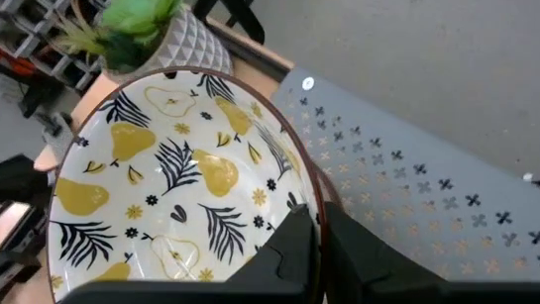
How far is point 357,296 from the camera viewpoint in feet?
0.21

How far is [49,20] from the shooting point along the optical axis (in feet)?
5.58

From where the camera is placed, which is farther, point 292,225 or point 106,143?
point 106,143

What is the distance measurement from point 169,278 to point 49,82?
2643 mm

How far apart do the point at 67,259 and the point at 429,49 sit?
1301mm

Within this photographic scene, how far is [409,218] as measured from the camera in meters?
0.17

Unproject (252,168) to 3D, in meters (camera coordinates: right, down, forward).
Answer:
(-0.008, 0.007, 0.137)

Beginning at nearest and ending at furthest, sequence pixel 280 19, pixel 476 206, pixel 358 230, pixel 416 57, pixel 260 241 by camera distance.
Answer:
pixel 358 230 < pixel 260 241 < pixel 476 206 < pixel 416 57 < pixel 280 19

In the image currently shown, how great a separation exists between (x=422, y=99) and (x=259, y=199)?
3.720 ft

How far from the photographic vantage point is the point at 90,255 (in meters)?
0.14

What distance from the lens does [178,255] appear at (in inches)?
5.65

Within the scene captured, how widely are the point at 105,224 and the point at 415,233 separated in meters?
0.15

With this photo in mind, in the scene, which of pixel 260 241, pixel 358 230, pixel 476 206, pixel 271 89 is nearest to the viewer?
pixel 358 230

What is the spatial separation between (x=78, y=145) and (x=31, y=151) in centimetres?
268.1

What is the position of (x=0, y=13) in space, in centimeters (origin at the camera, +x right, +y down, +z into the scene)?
(-132.2, -68.0, 161.0)

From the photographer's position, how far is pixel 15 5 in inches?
62.90

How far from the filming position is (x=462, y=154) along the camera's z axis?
17.1 cm

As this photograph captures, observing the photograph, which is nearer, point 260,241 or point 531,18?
point 260,241

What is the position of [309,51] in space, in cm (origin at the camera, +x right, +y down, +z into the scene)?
(17.4, -43.7, 140.6)

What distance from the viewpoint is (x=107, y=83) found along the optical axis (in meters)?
0.62

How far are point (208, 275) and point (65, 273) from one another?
5.7 centimetres

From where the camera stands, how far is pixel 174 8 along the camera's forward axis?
0.36m

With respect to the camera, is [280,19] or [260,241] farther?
[280,19]
